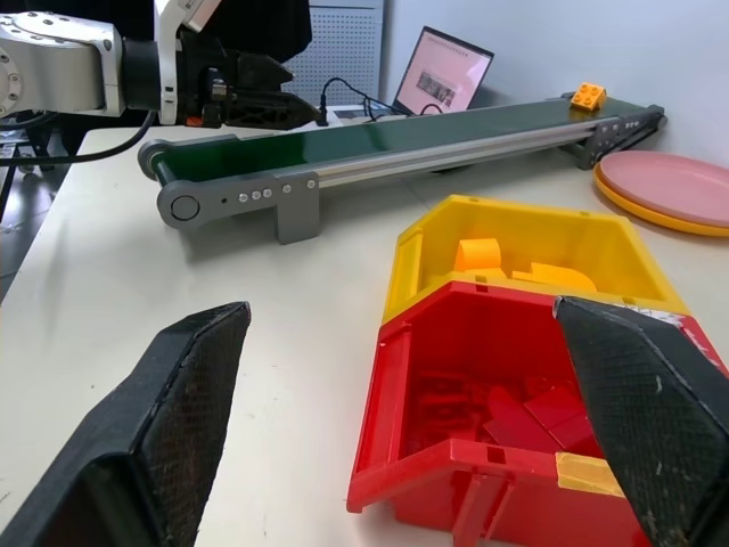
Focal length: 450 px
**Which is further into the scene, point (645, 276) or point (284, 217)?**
point (284, 217)

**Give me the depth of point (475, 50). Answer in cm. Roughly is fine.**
104

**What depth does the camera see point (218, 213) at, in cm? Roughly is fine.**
36

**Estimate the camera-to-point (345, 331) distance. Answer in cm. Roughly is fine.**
33

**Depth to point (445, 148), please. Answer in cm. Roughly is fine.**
47

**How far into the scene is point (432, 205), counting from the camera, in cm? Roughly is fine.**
49

